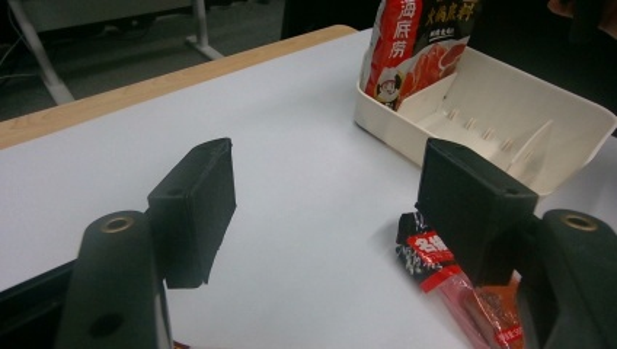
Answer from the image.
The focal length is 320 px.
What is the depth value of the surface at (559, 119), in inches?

I'd say 13.6 inches.

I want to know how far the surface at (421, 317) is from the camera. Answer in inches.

Looks like 9.5 inches.

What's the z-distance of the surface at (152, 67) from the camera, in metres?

About 1.686 metres.

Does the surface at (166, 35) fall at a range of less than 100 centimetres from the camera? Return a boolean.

False

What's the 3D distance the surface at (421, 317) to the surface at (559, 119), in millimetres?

approx 275 millimetres

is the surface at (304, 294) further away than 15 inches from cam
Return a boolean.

False

